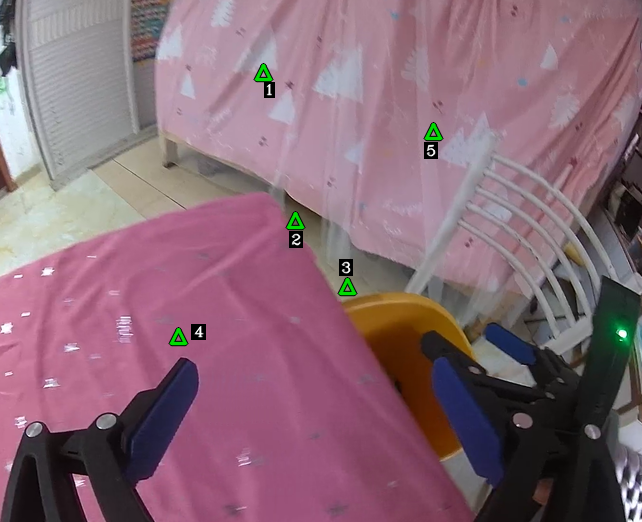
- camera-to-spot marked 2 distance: 137.7 cm
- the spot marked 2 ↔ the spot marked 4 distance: 121.8 cm
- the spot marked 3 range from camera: 119.8 cm
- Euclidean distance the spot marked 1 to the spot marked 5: 70.4 cm
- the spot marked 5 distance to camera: 86.7 cm
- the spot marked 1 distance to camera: 99.2 cm
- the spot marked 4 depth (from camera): 18.5 cm
